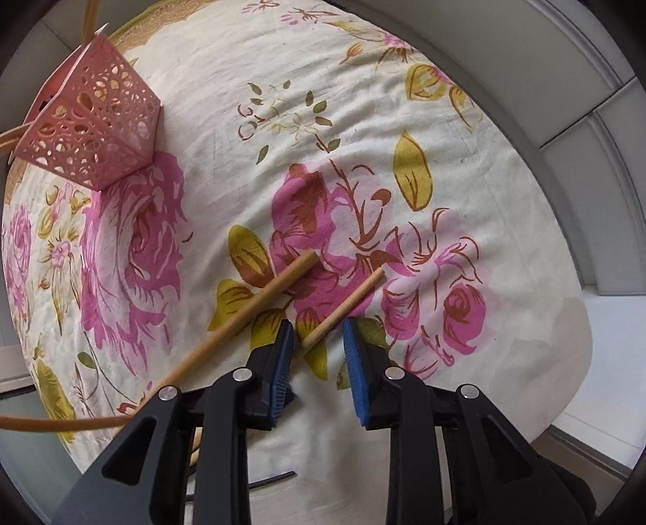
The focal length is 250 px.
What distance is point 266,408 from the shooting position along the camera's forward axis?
0.219ft

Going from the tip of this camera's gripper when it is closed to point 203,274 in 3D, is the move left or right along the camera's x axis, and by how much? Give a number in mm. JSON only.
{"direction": "left", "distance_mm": 67}

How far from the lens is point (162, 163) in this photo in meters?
0.139

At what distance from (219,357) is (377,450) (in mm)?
110

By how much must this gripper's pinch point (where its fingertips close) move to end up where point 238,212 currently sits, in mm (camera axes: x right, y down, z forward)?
(-46, -68, 4)

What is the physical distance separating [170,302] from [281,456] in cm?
11.7

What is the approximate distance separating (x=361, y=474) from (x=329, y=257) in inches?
5.50

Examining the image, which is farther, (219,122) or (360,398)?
(219,122)

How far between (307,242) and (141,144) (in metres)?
0.138

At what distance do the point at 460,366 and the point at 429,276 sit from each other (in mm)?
58

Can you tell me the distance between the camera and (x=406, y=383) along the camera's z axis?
2.82 inches

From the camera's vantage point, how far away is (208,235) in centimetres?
13.3

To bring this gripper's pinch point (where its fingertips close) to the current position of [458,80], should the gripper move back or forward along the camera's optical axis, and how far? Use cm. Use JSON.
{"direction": "forward", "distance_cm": 31.6}

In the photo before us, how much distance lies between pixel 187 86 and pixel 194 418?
8.94 inches

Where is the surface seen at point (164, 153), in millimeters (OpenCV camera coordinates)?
(-111, -82, 140)

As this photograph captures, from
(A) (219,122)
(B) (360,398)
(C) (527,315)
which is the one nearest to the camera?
(B) (360,398)

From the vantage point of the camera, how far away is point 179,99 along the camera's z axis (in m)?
0.144

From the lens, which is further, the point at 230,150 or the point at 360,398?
the point at 230,150

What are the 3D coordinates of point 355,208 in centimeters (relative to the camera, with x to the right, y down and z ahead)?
(2.0, -3.2, 13.0)

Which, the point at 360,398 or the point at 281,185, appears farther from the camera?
the point at 281,185

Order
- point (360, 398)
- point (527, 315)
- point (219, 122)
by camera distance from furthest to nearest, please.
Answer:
point (219, 122)
point (527, 315)
point (360, 398)

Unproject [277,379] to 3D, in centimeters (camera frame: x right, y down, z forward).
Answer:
(-1.4, 3.9, 8.0)

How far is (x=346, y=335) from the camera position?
0.114 meters

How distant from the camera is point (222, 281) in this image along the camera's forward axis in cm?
13.1

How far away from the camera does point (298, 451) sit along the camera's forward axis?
12.0 cm

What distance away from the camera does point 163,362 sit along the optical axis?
12.8 centimetres

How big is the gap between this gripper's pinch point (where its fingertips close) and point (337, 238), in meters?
0.053
